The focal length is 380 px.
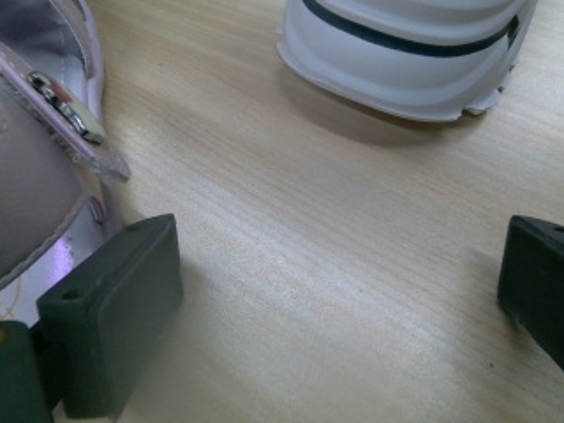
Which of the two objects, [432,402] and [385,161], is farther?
[385,161]

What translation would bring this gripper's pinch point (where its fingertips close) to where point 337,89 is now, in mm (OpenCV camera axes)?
(1, -43, 3)

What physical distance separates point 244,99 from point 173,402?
0.095 meters

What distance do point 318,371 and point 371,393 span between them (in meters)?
0.013

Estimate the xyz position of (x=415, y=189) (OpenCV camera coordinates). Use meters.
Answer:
(0.040, -0.007, 0.113)

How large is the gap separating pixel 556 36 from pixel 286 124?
0.112 metres

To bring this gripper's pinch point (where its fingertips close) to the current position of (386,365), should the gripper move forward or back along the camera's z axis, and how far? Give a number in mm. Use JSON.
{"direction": "back", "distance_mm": 20}

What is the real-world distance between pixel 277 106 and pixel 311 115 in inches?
0.47

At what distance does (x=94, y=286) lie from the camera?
0.204 ft

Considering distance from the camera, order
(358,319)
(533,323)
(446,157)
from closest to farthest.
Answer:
(533,323) < (358,319) < (446,157)

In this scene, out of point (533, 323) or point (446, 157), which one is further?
point (446, 157)

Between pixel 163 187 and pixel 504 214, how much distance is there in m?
0.102

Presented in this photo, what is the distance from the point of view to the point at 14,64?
0.072 m

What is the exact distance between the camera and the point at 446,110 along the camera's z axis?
0.113 m

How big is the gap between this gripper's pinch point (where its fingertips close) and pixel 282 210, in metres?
0.017

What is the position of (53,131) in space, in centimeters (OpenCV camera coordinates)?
(-4.2, -1.5, 7.3)

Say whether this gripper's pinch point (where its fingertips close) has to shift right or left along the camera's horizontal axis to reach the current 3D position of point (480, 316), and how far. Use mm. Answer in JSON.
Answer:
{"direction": "right", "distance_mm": 35}

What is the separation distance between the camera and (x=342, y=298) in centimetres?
9.9

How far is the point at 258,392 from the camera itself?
0.298ft

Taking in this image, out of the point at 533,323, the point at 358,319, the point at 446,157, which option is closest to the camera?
the point at 533,323

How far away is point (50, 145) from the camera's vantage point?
0.069 m

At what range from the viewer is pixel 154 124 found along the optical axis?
0.429 feet

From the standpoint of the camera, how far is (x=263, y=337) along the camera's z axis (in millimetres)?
97

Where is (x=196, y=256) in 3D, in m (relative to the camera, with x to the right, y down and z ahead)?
(-0.023, 0.012, 0.108)

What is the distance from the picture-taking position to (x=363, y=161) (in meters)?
0.118

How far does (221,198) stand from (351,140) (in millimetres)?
45

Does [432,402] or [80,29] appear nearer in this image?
[432,402]
